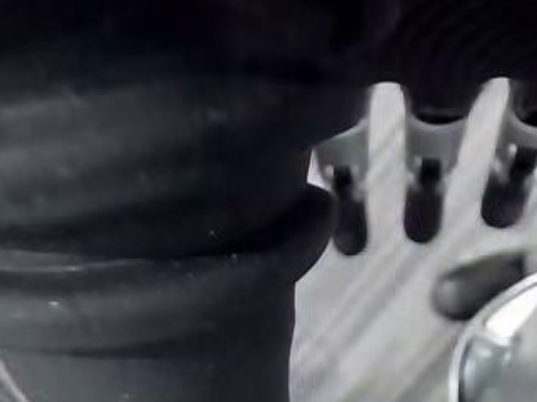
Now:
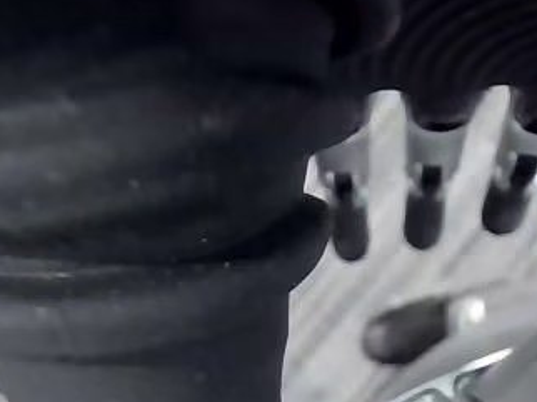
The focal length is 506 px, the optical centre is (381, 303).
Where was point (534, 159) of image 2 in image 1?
on the gripper
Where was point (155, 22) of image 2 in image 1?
on the gripper
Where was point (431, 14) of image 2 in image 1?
on the gripper
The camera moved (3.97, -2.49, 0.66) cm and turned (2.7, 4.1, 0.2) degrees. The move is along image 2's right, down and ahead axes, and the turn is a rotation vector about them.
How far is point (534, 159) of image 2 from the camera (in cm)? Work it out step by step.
Same point in image 1: it moves with the camera, so can't triangulate
Depth by eye ≈ 15.5 cm
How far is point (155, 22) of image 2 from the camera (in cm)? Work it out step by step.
Same point in image 1: it moves with the camera, so can't triangulate
Depth by eye ≈ 4.0 cm
